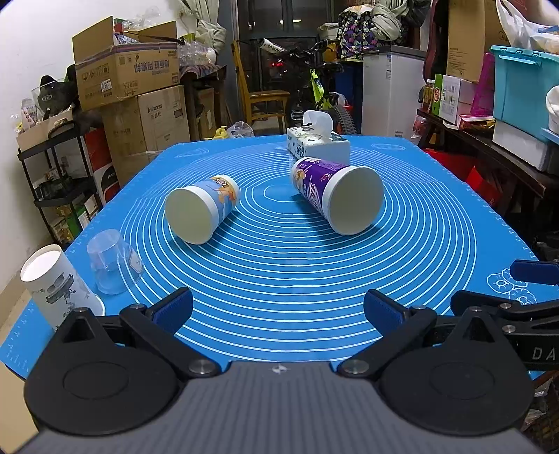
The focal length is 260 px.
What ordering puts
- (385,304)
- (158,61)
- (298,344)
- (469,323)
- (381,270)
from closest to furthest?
(469,323) → (385,304) → (298,344) → (381,270) → (158,61)

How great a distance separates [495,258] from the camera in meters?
0.241

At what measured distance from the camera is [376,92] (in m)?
1.504

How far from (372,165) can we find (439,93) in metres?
0.872

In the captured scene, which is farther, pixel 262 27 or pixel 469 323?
pixel 262 27

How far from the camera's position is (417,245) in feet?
0.899

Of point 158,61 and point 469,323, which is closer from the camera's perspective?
point 469,323

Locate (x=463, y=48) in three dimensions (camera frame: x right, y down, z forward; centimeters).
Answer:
(78.9, -77.9, 70.8)

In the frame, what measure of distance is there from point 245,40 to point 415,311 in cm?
297.0

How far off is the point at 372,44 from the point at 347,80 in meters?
0.441

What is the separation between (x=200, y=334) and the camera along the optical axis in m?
0.195

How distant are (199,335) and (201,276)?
0.072m

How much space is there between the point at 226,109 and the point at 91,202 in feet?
4.637

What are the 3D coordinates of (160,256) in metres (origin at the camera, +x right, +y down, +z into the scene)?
(-0.138, 0.033, 0.279)

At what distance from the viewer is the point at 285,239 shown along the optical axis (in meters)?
0.297

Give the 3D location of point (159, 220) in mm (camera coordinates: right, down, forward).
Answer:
(-173, -11, 345)

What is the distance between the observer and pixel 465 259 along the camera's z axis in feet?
0.809

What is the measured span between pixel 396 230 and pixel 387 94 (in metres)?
1.399

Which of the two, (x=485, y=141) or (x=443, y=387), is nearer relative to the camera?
(x=443, y=387)

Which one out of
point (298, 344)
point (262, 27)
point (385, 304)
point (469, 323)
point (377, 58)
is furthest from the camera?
point (262, 27)

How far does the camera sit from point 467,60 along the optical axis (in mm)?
706

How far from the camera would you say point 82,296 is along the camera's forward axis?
0.178m

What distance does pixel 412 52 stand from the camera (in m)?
1.100
